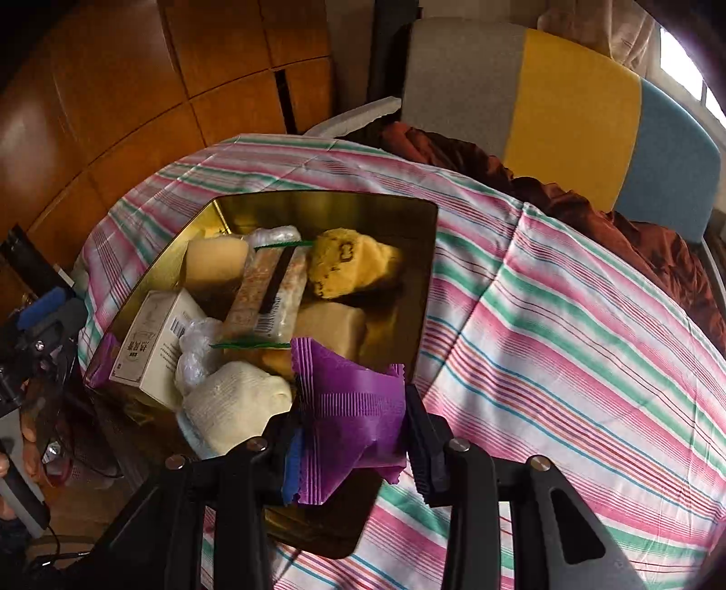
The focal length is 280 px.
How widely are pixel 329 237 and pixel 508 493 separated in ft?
0.624

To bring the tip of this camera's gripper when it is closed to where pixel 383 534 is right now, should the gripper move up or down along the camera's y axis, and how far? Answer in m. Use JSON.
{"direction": "down", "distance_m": 0.106}

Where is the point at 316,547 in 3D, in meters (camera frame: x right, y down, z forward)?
(-0.022, 0.122, 0.110)

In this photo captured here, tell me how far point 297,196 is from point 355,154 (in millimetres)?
204

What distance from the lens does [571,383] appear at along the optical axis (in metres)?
0.181

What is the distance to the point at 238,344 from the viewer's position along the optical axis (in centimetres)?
17.3

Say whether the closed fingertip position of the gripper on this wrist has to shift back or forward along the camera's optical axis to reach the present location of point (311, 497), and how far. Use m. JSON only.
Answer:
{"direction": "back", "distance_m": 0.043}

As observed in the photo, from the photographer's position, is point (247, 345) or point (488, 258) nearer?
point (247, 345)

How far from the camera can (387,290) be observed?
236 millimetres

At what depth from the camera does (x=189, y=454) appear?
0.177 m

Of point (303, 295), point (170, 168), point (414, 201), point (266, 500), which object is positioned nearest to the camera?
point (266, 500)

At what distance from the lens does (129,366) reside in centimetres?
16.3

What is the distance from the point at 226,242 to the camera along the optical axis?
8.39 inches

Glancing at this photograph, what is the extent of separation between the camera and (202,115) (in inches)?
25.38

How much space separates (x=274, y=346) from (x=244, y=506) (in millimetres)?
125

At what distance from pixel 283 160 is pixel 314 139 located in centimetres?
9.3

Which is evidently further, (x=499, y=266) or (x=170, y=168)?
(x=170, y=168)

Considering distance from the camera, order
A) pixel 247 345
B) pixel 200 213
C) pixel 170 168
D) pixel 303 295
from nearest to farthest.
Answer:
pixel 247 345 → pixel 303 295 → pixel 200 213 → pixel 170 168

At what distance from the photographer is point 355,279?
0.205 meters

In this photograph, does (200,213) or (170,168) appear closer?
(200,213)

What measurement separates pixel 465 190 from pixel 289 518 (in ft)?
1.328

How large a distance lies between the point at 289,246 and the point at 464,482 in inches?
8.26

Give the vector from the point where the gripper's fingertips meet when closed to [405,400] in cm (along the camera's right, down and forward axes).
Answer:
(1.7, -0.6, -3.0)

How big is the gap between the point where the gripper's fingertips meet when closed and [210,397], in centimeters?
9.6

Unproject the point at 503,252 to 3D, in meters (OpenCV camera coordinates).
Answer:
(0.156, -0.069, 0.262)

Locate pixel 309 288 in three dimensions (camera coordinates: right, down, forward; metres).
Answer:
(-0.037, -0.022, 0.214)

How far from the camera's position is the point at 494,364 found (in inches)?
8.04
